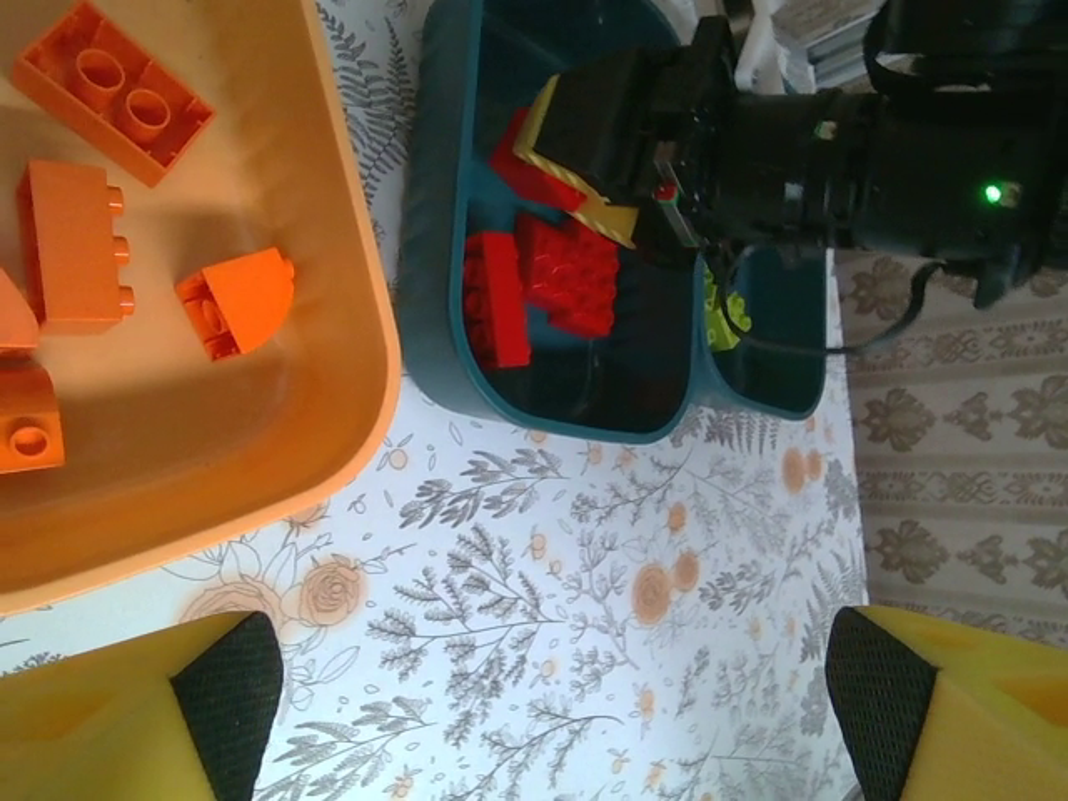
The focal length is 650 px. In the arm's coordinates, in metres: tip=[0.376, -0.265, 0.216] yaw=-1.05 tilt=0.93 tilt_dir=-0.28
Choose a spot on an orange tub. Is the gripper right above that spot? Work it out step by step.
Orange tub: at (359, 334)
Going straight down, the gripper lands at: (173, 555)
Error right in the picture: about 0.043 m
Error up in the picture: about 0.078 m
Picture right, in the arm's axes = (cos(yaw), sin(yaw)) = (cos(-1.05), sin(-1.05)) = (0.498, -0.867)
Picture up, in the arm's axes = (-sin(yaw), cos(yaw)) = (0.867, 0.498)
Move = error right * picture right + error up * picture up = 0.043 * (0.498, -0.867) + 0.078 * (0.867, 0.498) = (0.089, 0.002) m
Target = tip + move = (0.376, -0.265) + (0.089, 0.002) = (0.465, -0.263) m
Length of the move = sqrt(0.089^2 + 0.002^2) = 0.089 m
Lined up (within 0.02 m)? 0.089 >= 0.02, so no
